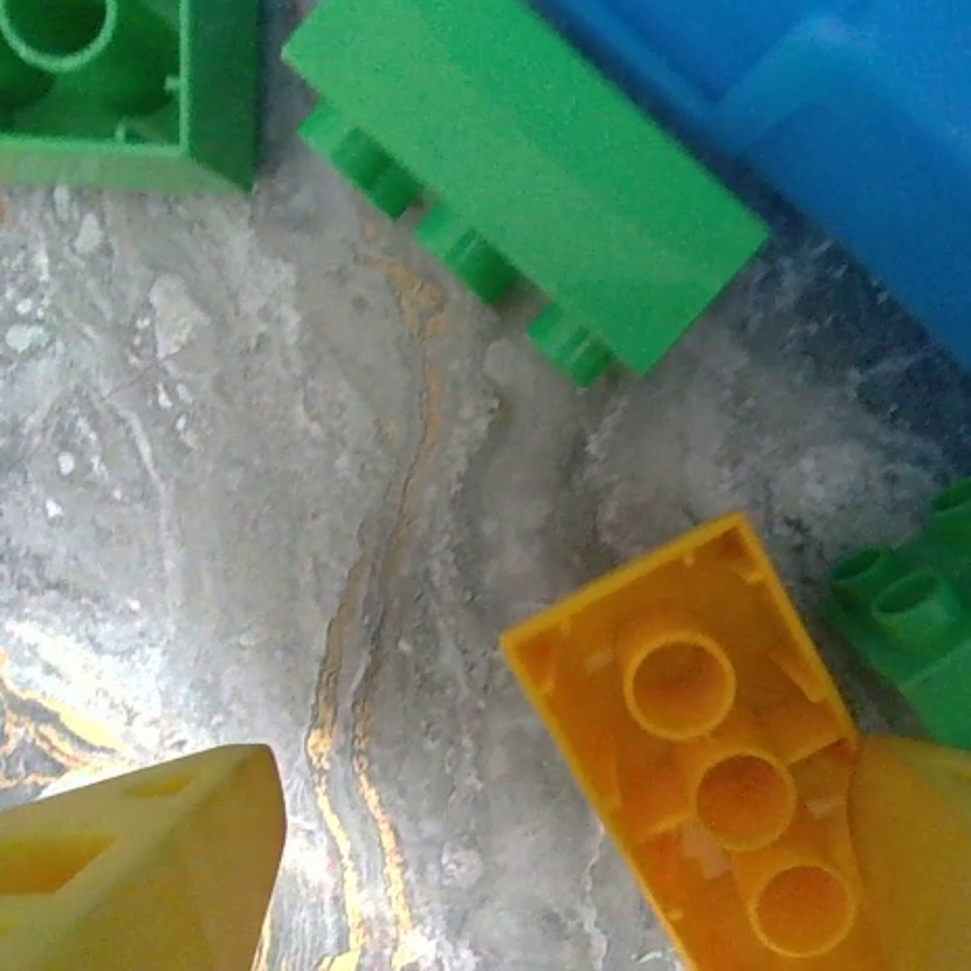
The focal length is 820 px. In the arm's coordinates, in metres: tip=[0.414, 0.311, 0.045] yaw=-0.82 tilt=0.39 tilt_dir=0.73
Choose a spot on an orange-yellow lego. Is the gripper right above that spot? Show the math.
Orange-yellow lego: at (678, 684)
Going straight down, the gripper lands at: (568, 767)
Gap right in the picture ≈ 0.014 m
Gap up in the picture ≈ 0.009 m
Picture right, in the arm's axes = (cos(yaw), sin(yaw)) = (cos(-0.82), sin(-0.82)) = (0.682, -0.731)
Picture up, in the arm's axes = (-sin(yaw), cos(yaw)) = (0.731, 0.682)
Move = gap right · picture right + gap up · picture up = 0.014 · (0.682, -0.731) + 0.009 · (0.731, 0.682) = (0.016, -0.004) m
Target = tip + move = (0.414, 0.311) + (0.016, -0.004) = (0.430, 0.307) m
Distance to move = √(0.016² + (-0.004)²) = 0.016 m
Lined up (within 0.02 m)? 0.016 < 0.02, so yes
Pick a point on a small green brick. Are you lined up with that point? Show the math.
Small green brick: at (453, 94)
Going straight down, the gripper lands at: (568, 767)
Gap right in the picture ≈ -0.010 m
Gap up in the picture ≈ 0.073 m
Picture right, in the arm's axes = (cos(yaw), sin(yaw)) = (cos(-0.82), sin(-0.82)) = (0.682, -0.731)
Picture up, in the arm's axes = (-sin(yaw), cos(yaw)) = (0.731, 0.682)
Move = gap right · picture right + gap up · picture up = -0.010 · (0.682, -0.731) + 0.073 · (0.731, 0.682) = (0.047, 0.057) m
Target = tip + move = (0.414, 0.311) + (0.047, 0.057) = (0.461, 0.368) m
Distance to move = √(0.047² + 0.057²) = 0.074 m
Lined up (within 0.02 m)? 0.074 ≥ 0.02, so no
